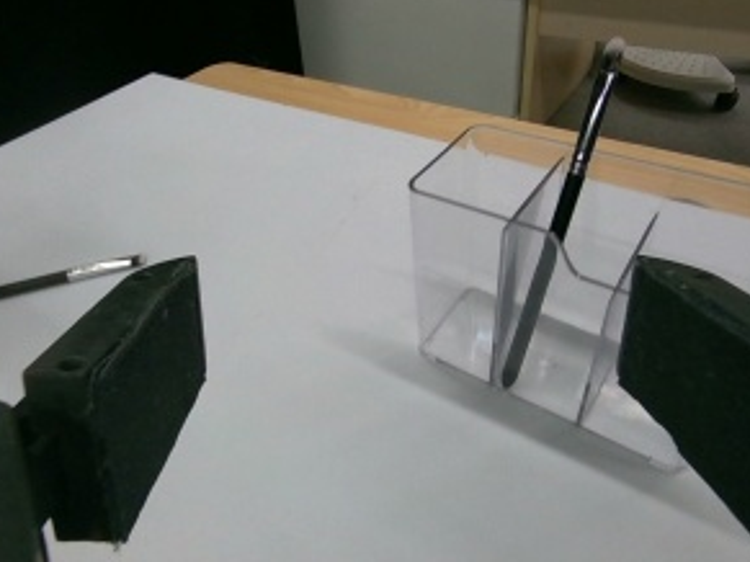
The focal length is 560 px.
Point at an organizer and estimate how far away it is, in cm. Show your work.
Location: (658, 210)
Endpoints: (518, 395), (627, 158)
Size in pixels = √((627 − 518)² + (395 − 158)²) = 261 px
Physical size ≈ 11.2 cm
Distance = focal length × physical size ÷ size in pixels = 560 × 11.2 ÷ 261 = 24.0 cm
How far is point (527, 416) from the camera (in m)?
0.252
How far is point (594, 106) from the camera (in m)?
0.220
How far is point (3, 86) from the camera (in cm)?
120.4
